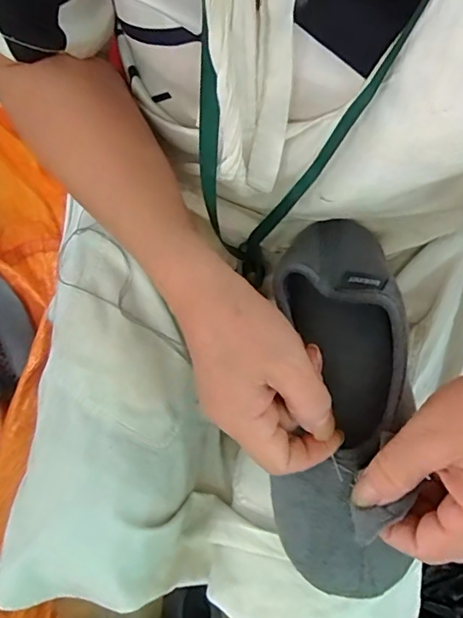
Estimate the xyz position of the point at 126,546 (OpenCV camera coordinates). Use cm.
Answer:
(-7.1, 16.1, 33.7)

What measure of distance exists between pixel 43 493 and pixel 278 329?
0.21 metres

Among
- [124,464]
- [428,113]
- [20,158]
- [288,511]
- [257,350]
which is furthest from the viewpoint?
[20,158]

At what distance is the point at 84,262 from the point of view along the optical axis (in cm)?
39.9

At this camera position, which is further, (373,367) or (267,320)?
(373,367)

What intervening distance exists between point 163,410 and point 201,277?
0.12m

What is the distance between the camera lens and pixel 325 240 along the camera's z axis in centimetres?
36.7

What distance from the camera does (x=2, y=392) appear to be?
2.381 ft

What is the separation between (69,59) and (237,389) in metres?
0.22

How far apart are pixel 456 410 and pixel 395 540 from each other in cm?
7.9

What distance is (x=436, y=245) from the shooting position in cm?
39.5

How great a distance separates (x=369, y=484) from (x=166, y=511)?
15.5 cm

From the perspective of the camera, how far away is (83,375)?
1.192ft

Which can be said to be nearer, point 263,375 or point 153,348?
point 263,375

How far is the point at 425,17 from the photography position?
0.20 meters

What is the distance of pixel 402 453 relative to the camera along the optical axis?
269 millimetres

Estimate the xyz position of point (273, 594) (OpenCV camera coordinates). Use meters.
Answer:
(0.026, 0.184, 0.328)

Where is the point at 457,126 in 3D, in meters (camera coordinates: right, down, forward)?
(0.099, -0.081, 0.235)

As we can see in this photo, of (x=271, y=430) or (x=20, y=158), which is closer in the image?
(x=271, y=430)

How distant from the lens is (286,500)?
0.32 m

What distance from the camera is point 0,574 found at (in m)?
0.36

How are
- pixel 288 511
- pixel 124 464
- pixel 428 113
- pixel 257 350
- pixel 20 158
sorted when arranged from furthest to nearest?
pixel 20 158 > pixel 124 464 > pixel 288 511 > pixel 257 350 > pixel 428 113

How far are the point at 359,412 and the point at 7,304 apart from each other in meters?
0.53
